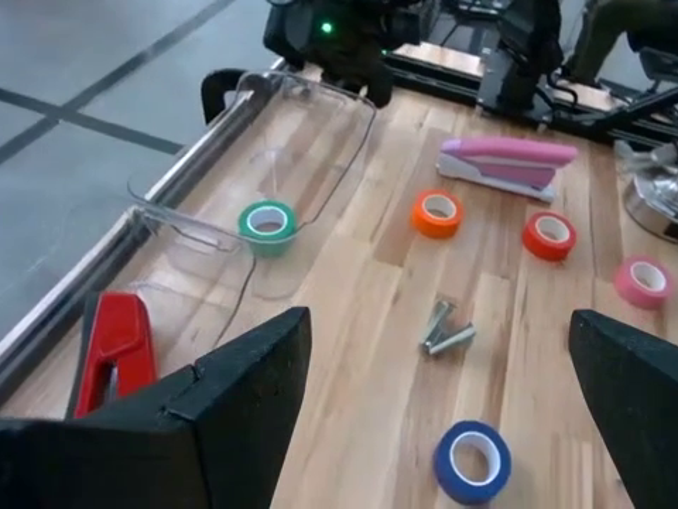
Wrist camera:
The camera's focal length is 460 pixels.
Is the green tape roll beyond where the jaws end up after a 100 cm advance along their pointing direction? Yes or no?
No
Is the green tape roll left or right of the robot hand? Tell me briefly.
Relative to the end effector, the green tape roll falls on the left.
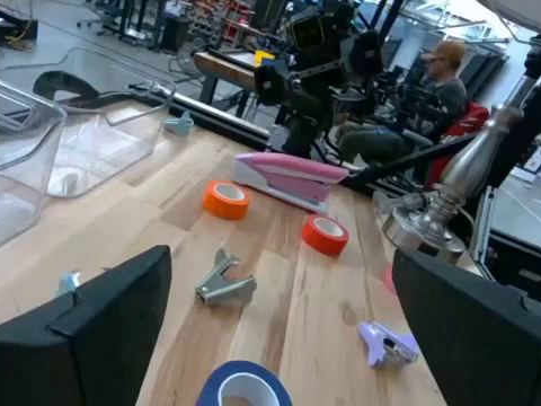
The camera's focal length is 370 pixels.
Is the purple staple remover beyond where the jaws end up after a 37 cm advance along their pointing direction? Yes or no?
No
Is the purple staple remover left or right of the robot hand? Tell me briefly.
Relative to the end effector, the purple staple remover falls on the right.
